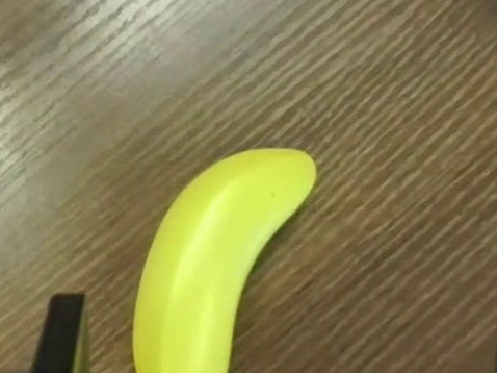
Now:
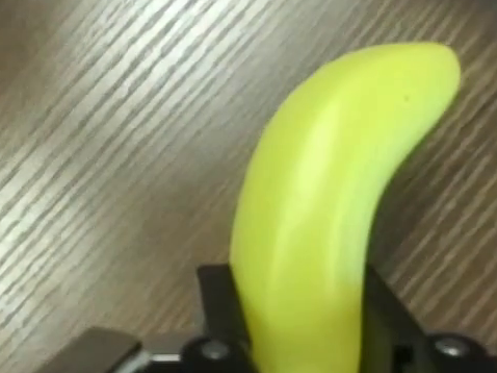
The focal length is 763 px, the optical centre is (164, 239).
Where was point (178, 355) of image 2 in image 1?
on the gripper
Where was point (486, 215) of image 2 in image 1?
out of view
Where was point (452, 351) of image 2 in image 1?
on the gripper
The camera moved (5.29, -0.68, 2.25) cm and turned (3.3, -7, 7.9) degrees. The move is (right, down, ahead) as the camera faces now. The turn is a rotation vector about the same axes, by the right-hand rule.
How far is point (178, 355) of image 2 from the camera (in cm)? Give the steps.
Same point in image 1: it moves with the camera, so can't triangulate
Depth ≈ 12.9 cm
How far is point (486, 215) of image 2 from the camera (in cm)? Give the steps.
Same point in image 1: out of view, so can't triangulate
Depth ≈ 20.1 cm
